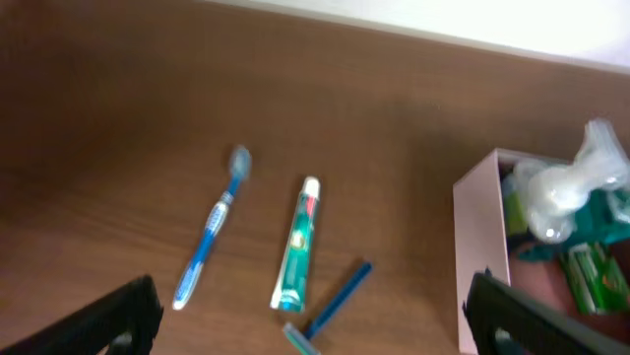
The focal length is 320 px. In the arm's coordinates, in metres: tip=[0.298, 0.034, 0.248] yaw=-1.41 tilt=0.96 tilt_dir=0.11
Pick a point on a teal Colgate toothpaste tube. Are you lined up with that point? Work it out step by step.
Teal Colgate toothpaste tube: at (289, 291)
Spot straight below the gripper: (295, 333)
Gap right in the picture ~ -0.008 m
Gap up in the picture ~ 0.038 m
Picture right, in the arm's axes = (cos(yaw), sin(yaw)) = (cos(-1.41), sin(-1.41)) = (0.160, -0.987)
Picture up, in the arm's axes = (-sin(yaw), cos(yaw)) = (0.987, 0.160)
Move = gap right * picture right + gap up * picture up = -0.008 * (0.160, -0.987) + 0.038 * (0.987, 0.160) = (0.036, 0.014) m
Target = tip + move = (0.298, 0.034) + (0.036, 0.014) = (0.334, 0.048) m
Length of the move = sqrt(0.036**2 + 0.014**2) = 0.039 m
Lined up (within 0.02 m)? 0.039 >= 0.02, so no
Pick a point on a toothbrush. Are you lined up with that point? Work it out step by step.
Toothbrush: at (241, 158)
Spot straight below the gripper: (295, 333)
Gap right in the picture ~ -0.072 m
Gap up in the picture ~ 0.184 m
Picture right, in the arm's axes = (cos(yaw), sin(yaw)) = (cos(-1.41), sin(-1.41)) = (0.160, -0.987)
Picture up, in the arm's axes = (-sin(yaw), cos(yaw)) = (0.987, 0.160)
Move = gap right * picture right + gap up * picture up = -0.072 * (0.160, -0.987) + 0.184 * (0.987, 0.160) = (0.170, 0.101) m
Target = tip + move = (0.298, 0.034) + (0.170, 0.101) = (0.468, 0.135) m
Length of the move = sqrt(0.170**2 + 0.101**2) = 0.198 m
Lined up (within 0.02 m)? 0.198 >= 0.02, so no
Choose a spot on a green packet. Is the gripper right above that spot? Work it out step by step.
Green packet: at (598, 285)
Spot straight below the gripper: (295, 333)
Gap right in the picture ~ 0.318 m
Gap up in the picture ~ 0.048 m
Picture right, in the arm's axes = (cos(yaw), sin(yaw)) = (cos(-1.41), sin(-1.41)) = (0.160, -0.987)
Picture up, in the arm's axes = (-sin(yaw), cos(yaw)) = (0.987, 0.160)
Move = gap right * picture right + gap up * picture up = 0.318 * (0.160, -0.987) + 0.048 * (0.987, 0.160) = (0.098, -0.306) m
Target = tip + move = (0.298, 0.034) + (0.098, -0.306) = (0.396, -0.272) m
Length of the move = sqrt(0.098**2 + (-0.306)**2) = 0.321 m
Lined up (within 0.02 m)? 0.321 >= 0.02, so no
